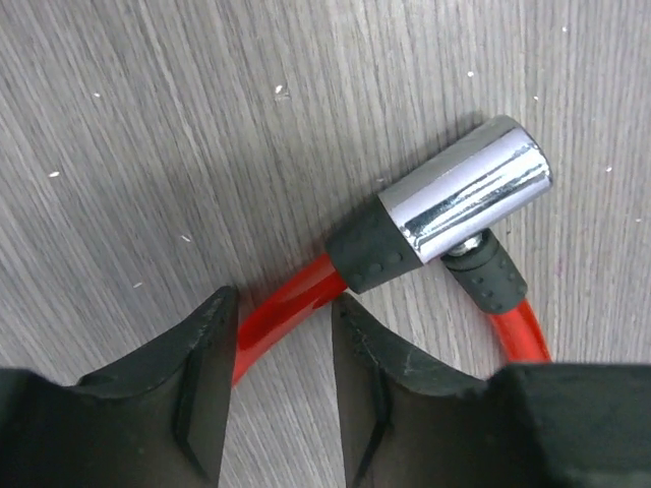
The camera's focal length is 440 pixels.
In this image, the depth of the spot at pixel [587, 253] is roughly 156 mm.
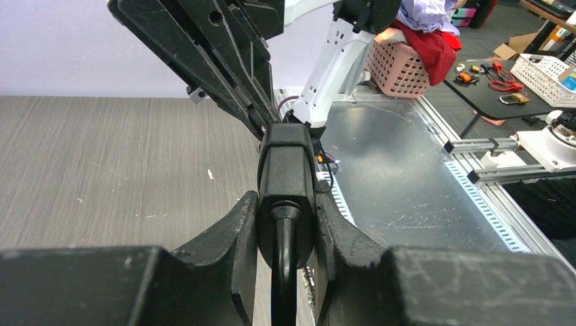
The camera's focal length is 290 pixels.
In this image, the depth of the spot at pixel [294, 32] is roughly 777 mm.
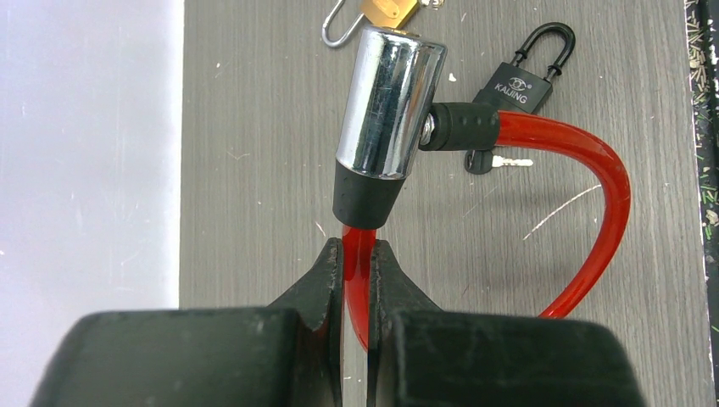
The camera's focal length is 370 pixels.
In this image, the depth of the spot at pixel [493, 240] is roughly 360 mm.
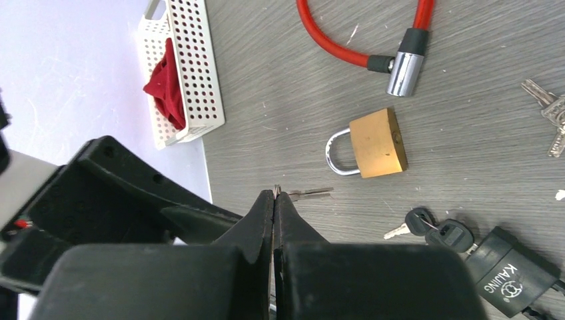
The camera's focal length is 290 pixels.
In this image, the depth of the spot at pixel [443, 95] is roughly 263 mm.
